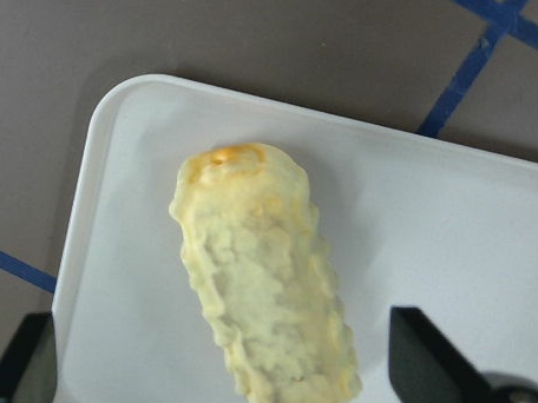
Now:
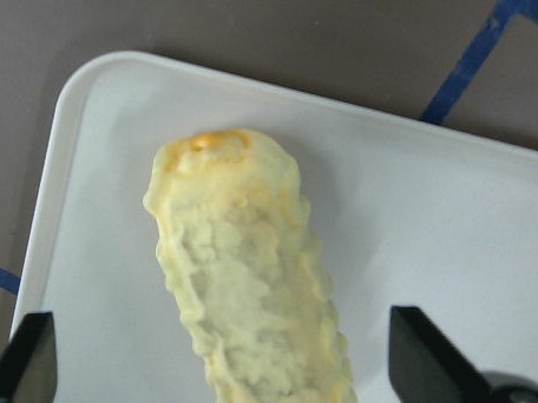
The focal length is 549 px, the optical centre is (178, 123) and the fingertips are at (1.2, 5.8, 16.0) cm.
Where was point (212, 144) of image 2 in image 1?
[231, 158]
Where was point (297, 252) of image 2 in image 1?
[308, 254]
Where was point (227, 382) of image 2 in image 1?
[245, 369]
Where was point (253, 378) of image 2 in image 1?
[268, 366]
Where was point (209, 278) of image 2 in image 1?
[229, 278]
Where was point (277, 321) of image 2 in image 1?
[290, 315]
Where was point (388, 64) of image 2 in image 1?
[389, 81]
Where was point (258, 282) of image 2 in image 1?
[272, 281]
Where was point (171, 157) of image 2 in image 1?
[194, 170]
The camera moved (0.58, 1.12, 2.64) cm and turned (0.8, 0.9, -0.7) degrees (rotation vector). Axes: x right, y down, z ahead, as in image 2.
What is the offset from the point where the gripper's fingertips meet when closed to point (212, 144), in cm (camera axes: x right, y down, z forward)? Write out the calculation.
In image 1: (231, 158)
Lens distortion: small
Corrected for the turn = (231, 158) rotated by (-0.8, -0.9, 0.7) degrees = (222, 166)
Disparity in y = 166 − 144 = 22 px
Pixels from centre = 166 − 123 = 43 px
Depth = (focal length × move down − pixels from centre × move ahead) ÷ disparity = (549 × 1.12 − 43 × 2.64) ÷ 22 = (614.88 − 113.52) ÷ 22 = 501.36 ÷ 22 = 22.8 cm
Right of the camera = (x − centre x) × depth ÷ focal length = (212 − 178) × 22.8 ÷ 549 = 1.4 cm
Down from the camera = (y − centre y) × depth ÷ focal length = (144 − 123) × 22.8 ÷ 549 = 0.9 cm
From the fingertips = (right, down, depth) − fingertips = (1.4, 0.9, 22.8) − (1.2, 5.8, 16.0) = (0.2, -4.9, 6.8) cm
Would the fingertips close on that exact spot? no
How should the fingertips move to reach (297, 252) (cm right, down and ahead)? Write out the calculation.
In image 1: (308, 254)
Lens distortion: small
Corrected for the turn = (308, 254) rotated by (-0.8, -0.9, 0.7) degrees = (298, 263)
Disparity in y = 263 − 252 = 11 px
Pixels from centre = 263 − 123 = 140 px
Depth = (focal length × move down − pixels from centre × move ahead) ÷ disparity = (549 × 1.12 − 140 × 2.64) ÷ 11 = (614.88 − 369.6) ÷ 11 = 245.28 ÷ 11 = 22.3 cm
Right of the camera = (x − centre x) × depth ÷ focal length = (297 − 178) × 22.3 ÷ 549 = 4.8 cm
Down from the camera = (y − centre y) × depth ÷ focal length = (252 − 123) × 22.3 ÷ 549 = 5.2 cm
From the fingertips = (right, down, depth) − fingertips = (4.8, 5.2, 22.3) − (1.2, 5.8, 16.0) = (3.6, -0.6, 6.3) cm
Would the fingertips close on that exact spot? no
